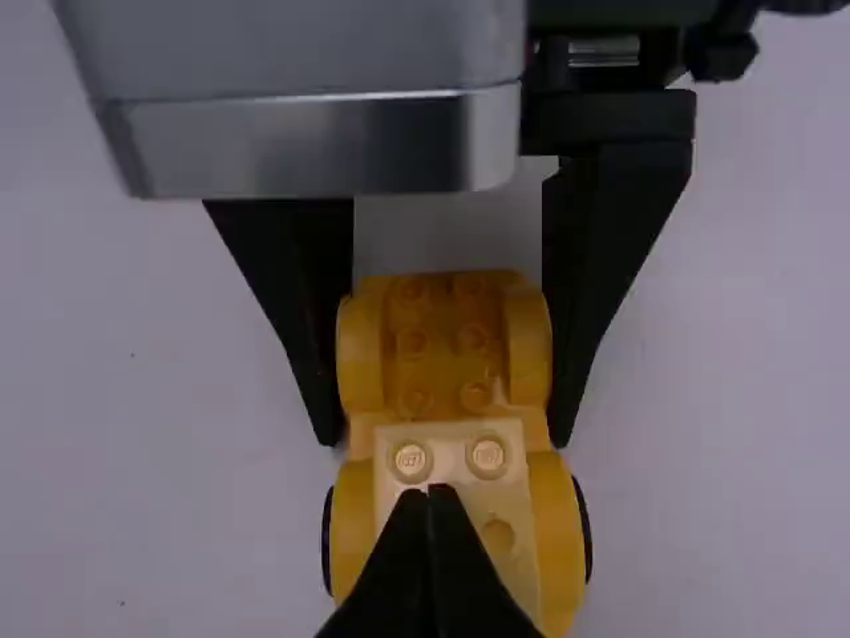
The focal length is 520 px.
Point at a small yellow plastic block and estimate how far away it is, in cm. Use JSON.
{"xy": [444, 355], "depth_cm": 13.4}
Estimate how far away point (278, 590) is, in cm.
13.8
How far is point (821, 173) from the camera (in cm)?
19.0
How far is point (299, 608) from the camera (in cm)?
13.5
